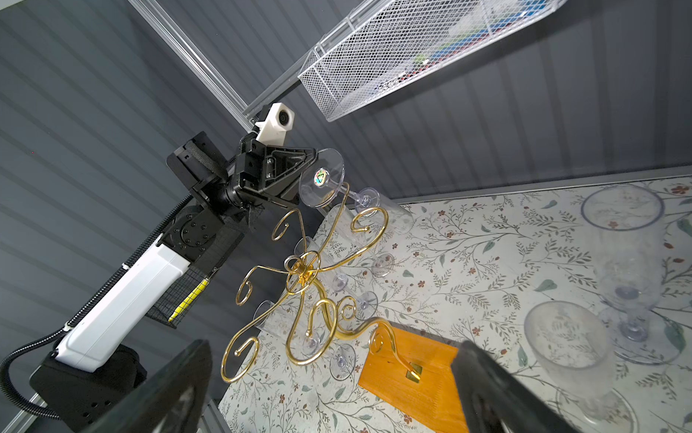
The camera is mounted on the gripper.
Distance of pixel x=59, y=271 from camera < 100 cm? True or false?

true

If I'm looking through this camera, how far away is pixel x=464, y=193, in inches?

26.3 in

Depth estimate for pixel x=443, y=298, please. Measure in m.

0.526 m

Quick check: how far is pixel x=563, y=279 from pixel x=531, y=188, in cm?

20.8 cm

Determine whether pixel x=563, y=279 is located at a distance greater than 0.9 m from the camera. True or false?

false

